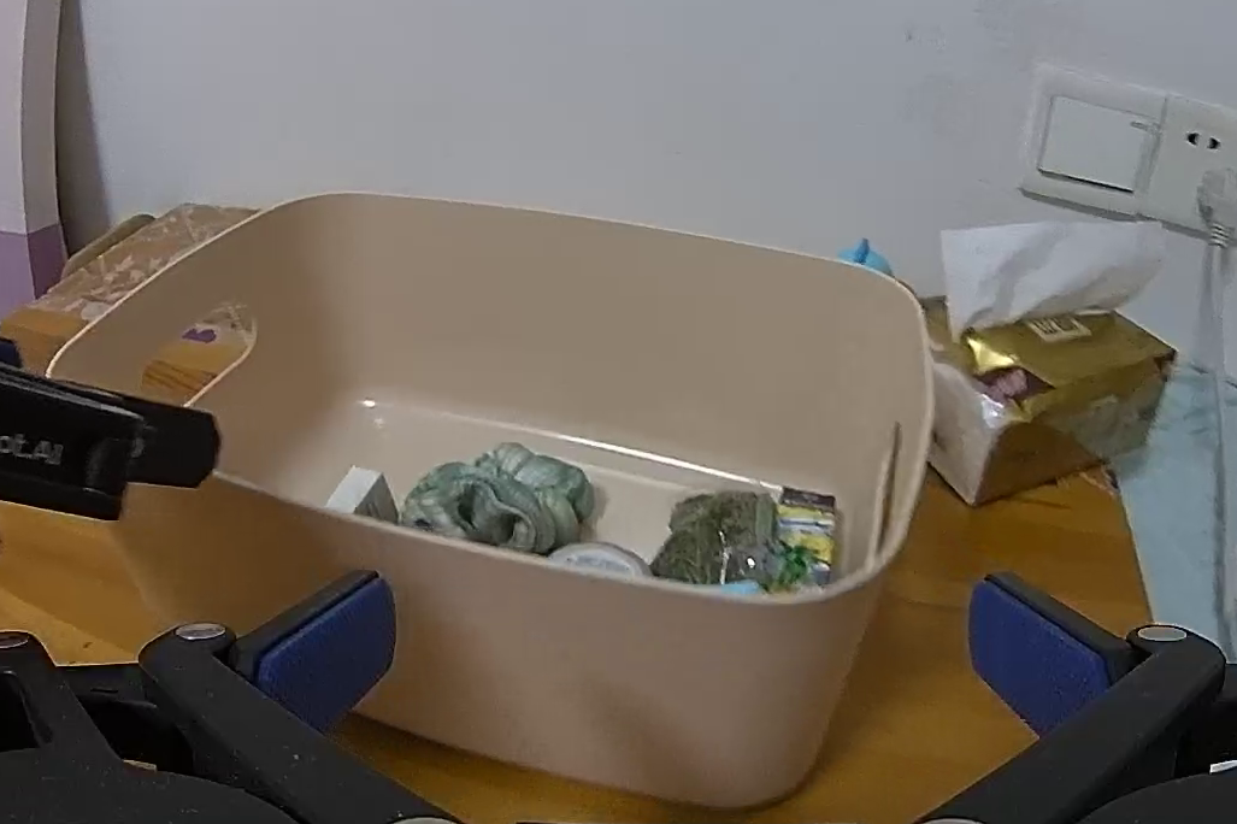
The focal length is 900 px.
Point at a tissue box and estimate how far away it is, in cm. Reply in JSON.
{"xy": [1047, 396], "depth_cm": 40.1}
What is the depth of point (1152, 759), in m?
0.071
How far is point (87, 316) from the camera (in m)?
0.520
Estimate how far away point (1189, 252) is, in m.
0.555
